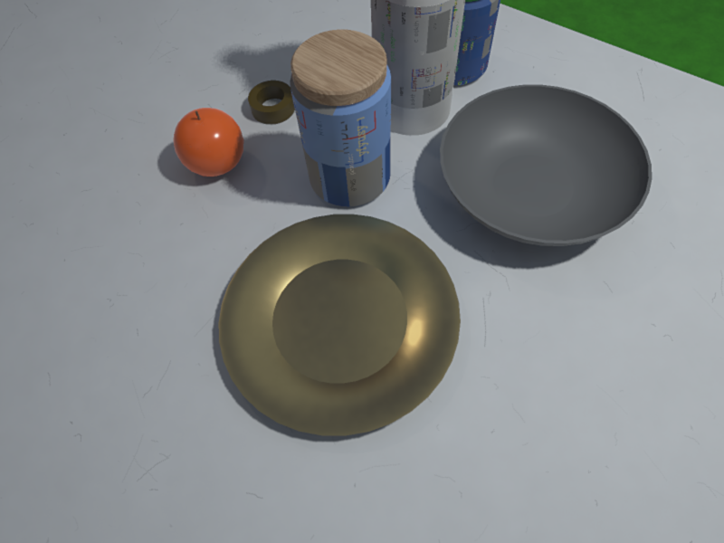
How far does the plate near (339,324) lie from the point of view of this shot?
47.6 cm from the camera.
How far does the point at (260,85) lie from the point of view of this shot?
61.2 cm from the camera.
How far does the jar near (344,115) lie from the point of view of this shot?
42.9 cm from the camera.
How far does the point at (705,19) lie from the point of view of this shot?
169.3 cm from the camera.
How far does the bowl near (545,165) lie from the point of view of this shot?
55.5 cm from the camera.
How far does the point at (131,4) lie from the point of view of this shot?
73.1 cm from the camera.
